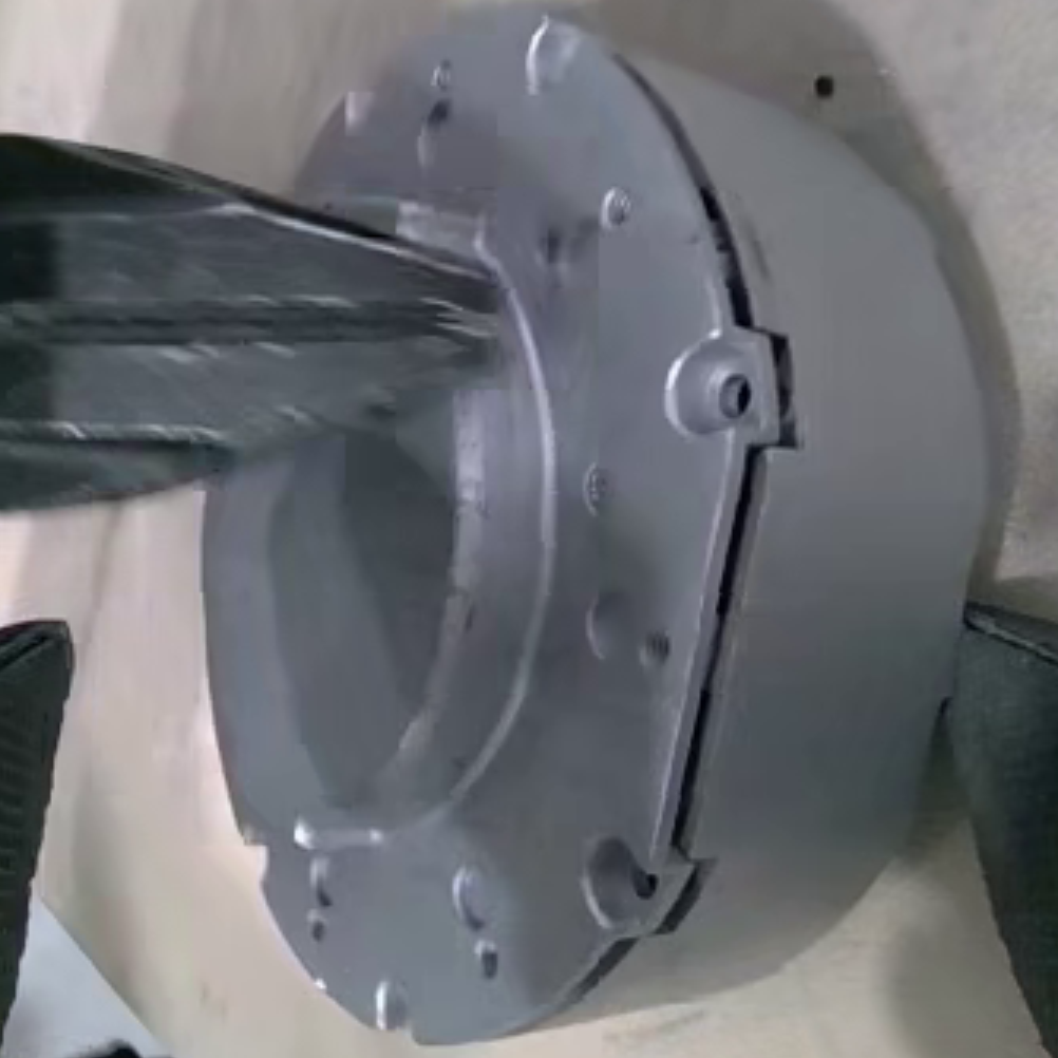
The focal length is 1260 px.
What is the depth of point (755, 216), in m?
0.084
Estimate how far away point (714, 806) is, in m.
0.084
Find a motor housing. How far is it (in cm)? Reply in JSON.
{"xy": [647, 543], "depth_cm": 8.4}
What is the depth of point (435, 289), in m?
0.107
